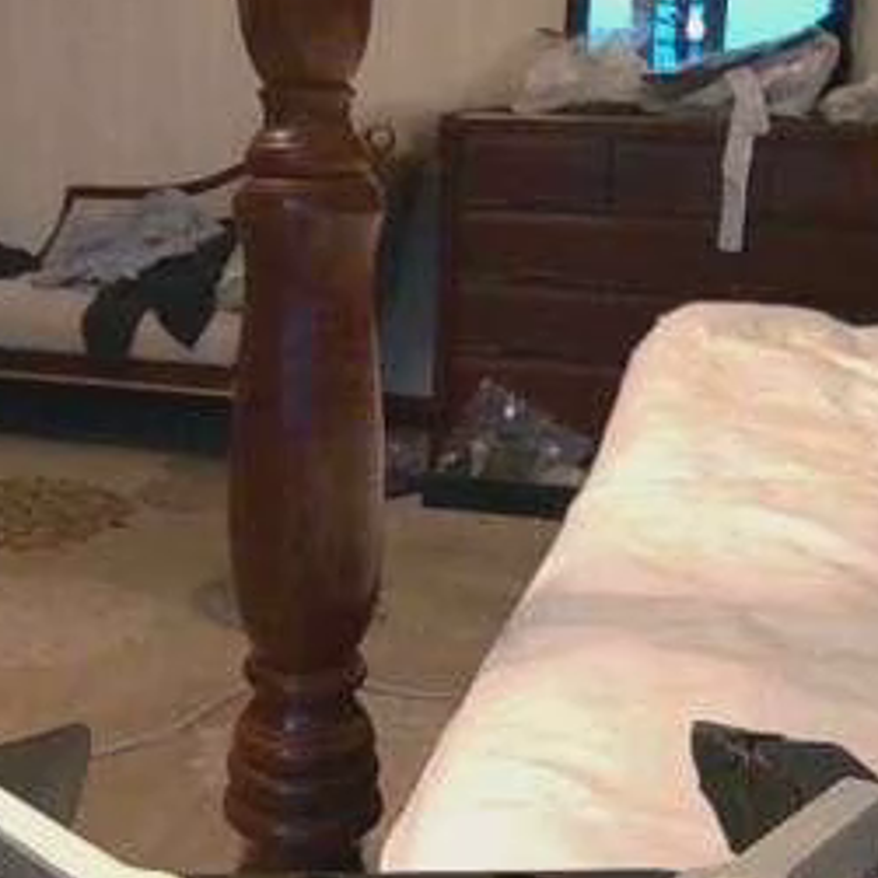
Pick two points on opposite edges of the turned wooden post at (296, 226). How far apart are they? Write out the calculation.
Actual span ≈ 8.5 cm
Edge pixels: (239, 226), (379, 227)
Span in pixels = √((379 − 239)² + (227 − 226)²) = 140 px
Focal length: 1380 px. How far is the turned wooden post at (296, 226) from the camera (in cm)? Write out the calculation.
Distance from the camera = focal length × actual span ÷ span in pixels = 1380 × 8.5 ÷ 140 = 83.8 cm
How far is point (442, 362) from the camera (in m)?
3.442
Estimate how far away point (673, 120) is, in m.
3.170
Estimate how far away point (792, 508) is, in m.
0.868
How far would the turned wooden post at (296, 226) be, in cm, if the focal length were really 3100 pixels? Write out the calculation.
Distance from the camera = focal length × actual span ÷ span in pixels = 3100 × 8.5 ÷ 140 = 188.2 cm
